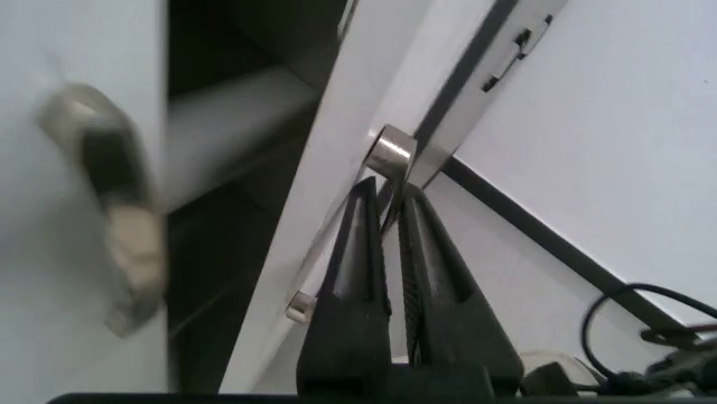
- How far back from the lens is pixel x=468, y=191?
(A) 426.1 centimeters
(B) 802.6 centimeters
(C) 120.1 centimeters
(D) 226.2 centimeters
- (C)
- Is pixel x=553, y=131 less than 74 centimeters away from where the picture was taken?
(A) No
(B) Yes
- (A)
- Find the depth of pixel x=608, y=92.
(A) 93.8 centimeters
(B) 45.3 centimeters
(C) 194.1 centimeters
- (A)
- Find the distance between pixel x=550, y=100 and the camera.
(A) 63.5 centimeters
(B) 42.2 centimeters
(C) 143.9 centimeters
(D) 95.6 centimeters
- (D)
